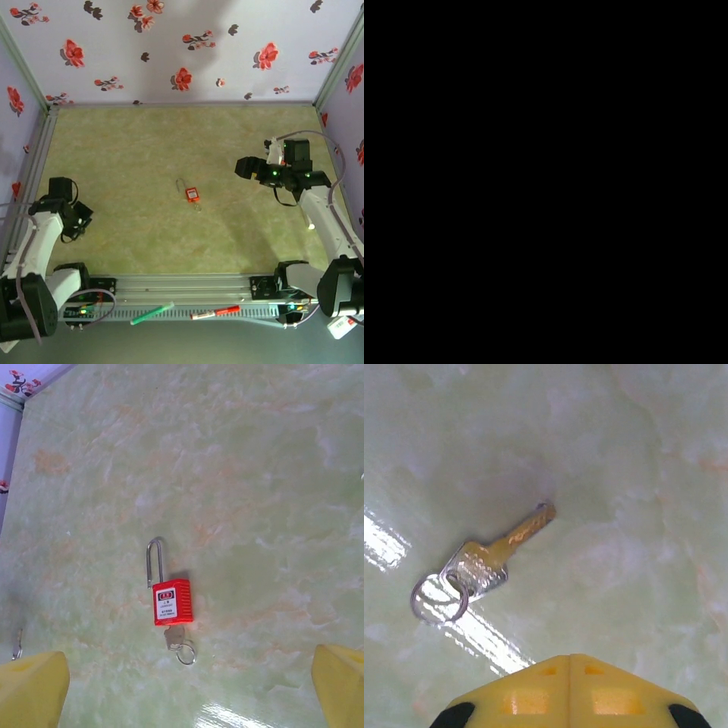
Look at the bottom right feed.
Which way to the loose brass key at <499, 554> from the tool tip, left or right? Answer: left
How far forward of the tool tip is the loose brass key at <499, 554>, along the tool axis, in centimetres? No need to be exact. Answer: roughly 4 centimetres
